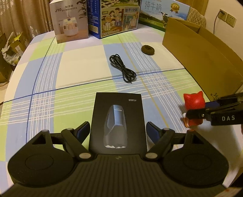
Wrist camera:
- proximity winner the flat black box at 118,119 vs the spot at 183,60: The flat black box at 118,119.
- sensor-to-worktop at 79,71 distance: 283 millimetres.
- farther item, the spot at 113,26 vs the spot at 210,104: The spot at 113,26.
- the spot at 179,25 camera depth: 280 millimetres.
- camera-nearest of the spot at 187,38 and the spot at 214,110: The spot at 214,110.
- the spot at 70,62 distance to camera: 304 millimetres.
